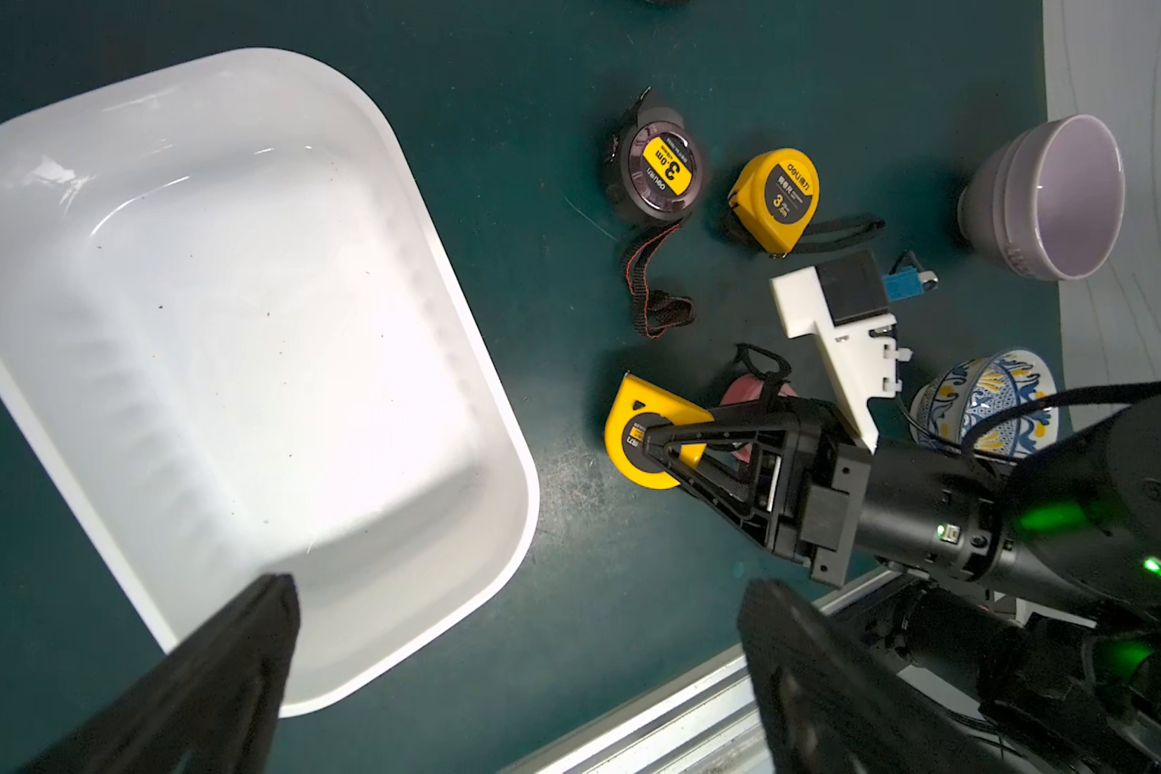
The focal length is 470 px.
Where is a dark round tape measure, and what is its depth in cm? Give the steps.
Location: (652, 161)
Edge pixels: (612, 136), (696, 199)
Span in the image = sqrt((696 - 612)**2 + (199 - 136)**2) = 105 px
True span ~ 6.0 cm
Distance from the camera = focal length * true span / span in the image = 470 * 6.0 / 105 = 26.9 cm
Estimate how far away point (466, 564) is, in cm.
23.8
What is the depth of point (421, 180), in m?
0.264
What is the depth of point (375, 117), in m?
0.196
